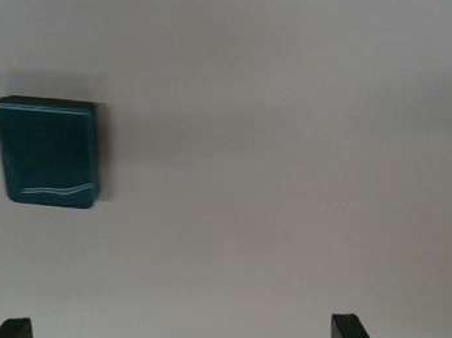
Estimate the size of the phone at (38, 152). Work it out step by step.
Actual span: about 7.2 cm
Edge pixels: (0, 152), (98, 152)
Span in the image = 98 - 0 = 98 px
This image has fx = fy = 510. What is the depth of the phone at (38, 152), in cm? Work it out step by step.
Depth = focal length * actual span / span in the image = 510 * 7.2 / 98 = 37.5 cm
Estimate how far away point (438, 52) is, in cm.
32.9
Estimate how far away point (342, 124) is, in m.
0.36
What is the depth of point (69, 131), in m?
0.36
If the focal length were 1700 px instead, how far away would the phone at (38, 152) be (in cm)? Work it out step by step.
Depth = focal length * actual span / span in the image = 1700 * 7.2 / 98 = 124.9 cm
